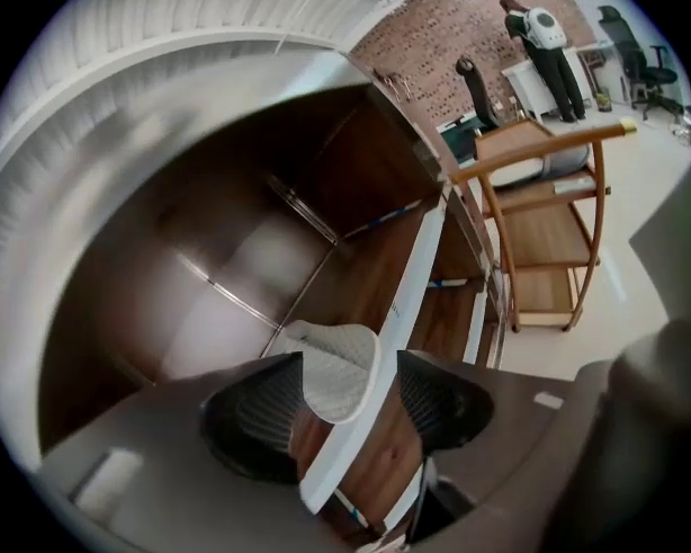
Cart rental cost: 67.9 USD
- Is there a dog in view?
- No, there is no dog in view.
- What depth would a depth sensor at the camera report for the point at 301,221? Tell me briefly.
- I'd estimate 54.5 cm.
- What's the z-distance of the brown shelf at 364,269 from the camera? Tell me briefly.
- Estimated at 32.6 cm.
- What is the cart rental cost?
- The cart rental cost is 67.9 USD.
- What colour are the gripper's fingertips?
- The gripper's fingertips are black.
- How much distance separates the camera from the point at 404,213? Tell me briefly.
- It's roughly 34.2 cm from the lens.
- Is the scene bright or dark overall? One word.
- Bright
